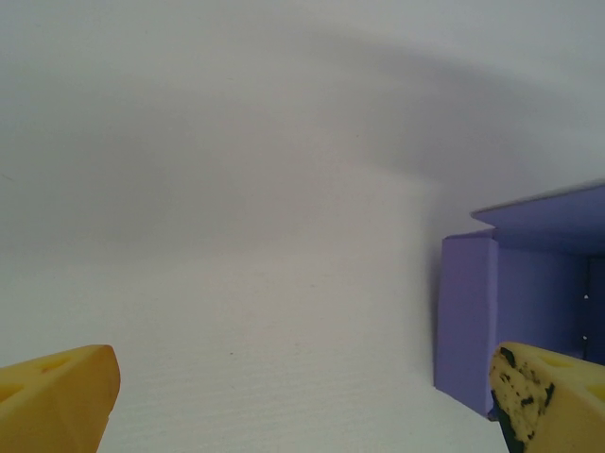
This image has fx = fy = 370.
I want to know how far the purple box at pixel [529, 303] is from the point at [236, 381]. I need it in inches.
9.1 inches

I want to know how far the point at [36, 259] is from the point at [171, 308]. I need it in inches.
2.7 inches

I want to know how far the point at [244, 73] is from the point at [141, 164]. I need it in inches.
3.7 inches

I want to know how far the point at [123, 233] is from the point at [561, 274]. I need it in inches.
13.0 inches

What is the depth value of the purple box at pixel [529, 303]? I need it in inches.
11.2 inches

